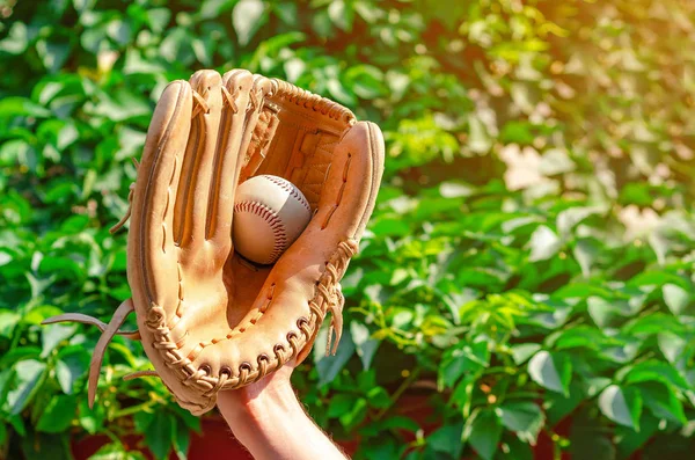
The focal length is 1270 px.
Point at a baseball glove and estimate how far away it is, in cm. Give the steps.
Pixel: (196, 220)
Opposite edges: (175, 396), (293, 86)
Apparent span = sqrt((293 - 175)^2 + (396 - 86)^2) = 332 px
Actual span ≈ 28.0 cm
Distance = focal length * actual span / apparent span = 1270 * 28.0 / 332 = 107.1 cm
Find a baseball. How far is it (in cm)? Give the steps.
Pixel: (268, 218)
Opposite edges: (251, 260), (283, 179)
Apparent span = sqrt((283 - 251)^2 + (260 - 179)^2) = 87 px
Actual span ≈ 7.6 cm
Distance = focal length * actual span / apparent span = 1270 * 7.6 / 87 = 110.9 cm
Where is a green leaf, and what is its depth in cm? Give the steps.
Pixel: (656, 374)
Opposite edges: (629, 371), (689, 384)
Apparent span = sqrt((689 - 629)^2 + (384 - 371)^2) = 61 px
Actual span ≈ 6.7 cm
Distance = focal length * actual span / apparent span = 1270 * 6.7 / 61 = 139.5 cm
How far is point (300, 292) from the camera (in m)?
1.089
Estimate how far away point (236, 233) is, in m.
1.124
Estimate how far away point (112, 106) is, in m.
1.684
